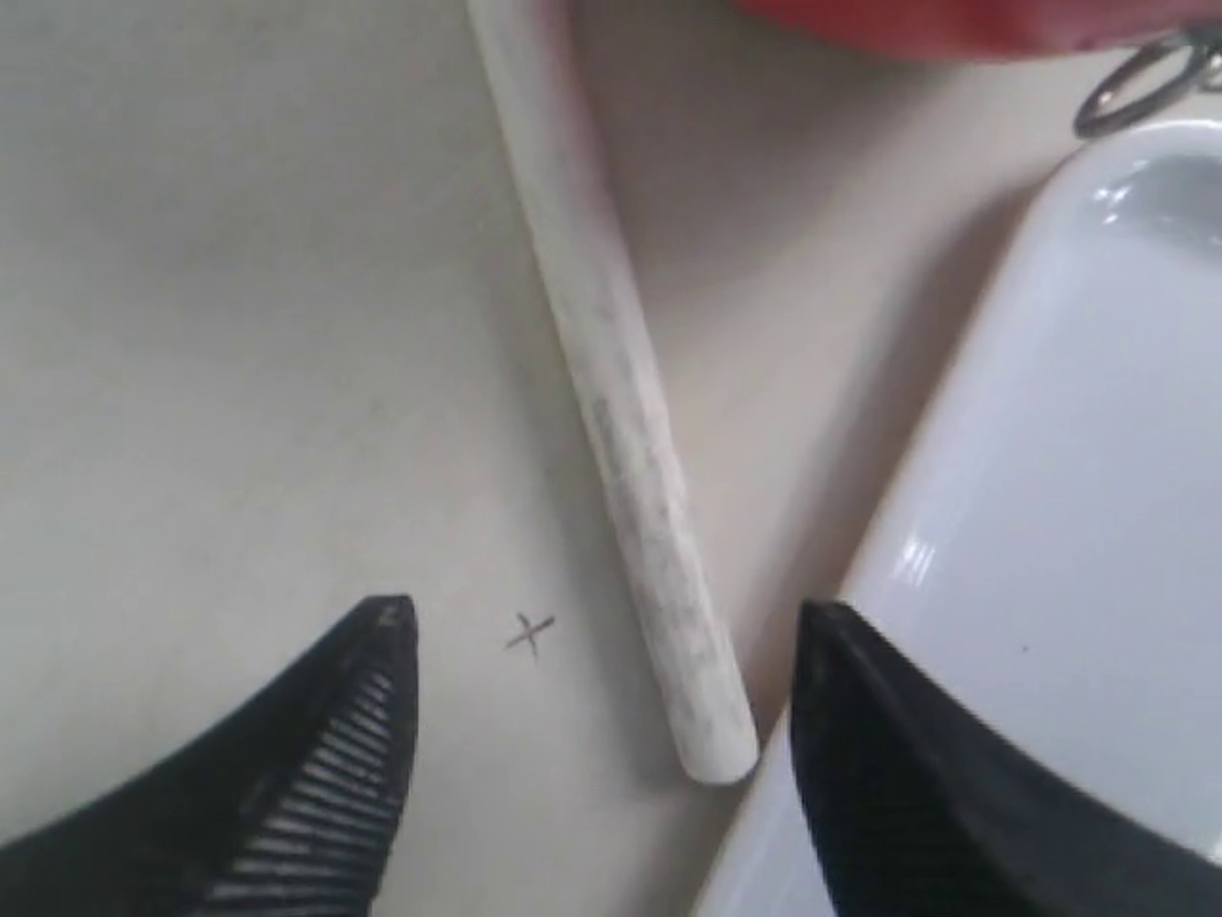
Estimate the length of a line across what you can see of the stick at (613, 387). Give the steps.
True size ≈ 1.4 cm
Opposite edges: (579, 397), (658, 375)
Apparent size = sqrt((658 - 579)^2 + (397 - 375)^2) = 82 px
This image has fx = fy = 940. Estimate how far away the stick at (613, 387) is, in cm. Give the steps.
Distance = focal length * true size / apparent size = 940 * 1.4 / 82 = 16.0 cm
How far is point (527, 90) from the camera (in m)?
0.150
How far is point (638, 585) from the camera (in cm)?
16.3
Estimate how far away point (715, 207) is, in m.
0.157
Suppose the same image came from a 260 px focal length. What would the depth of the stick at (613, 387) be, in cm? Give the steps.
Distance = focal length * true size / apparent size = 260 * 1.4 / 82 = 4.4 cm
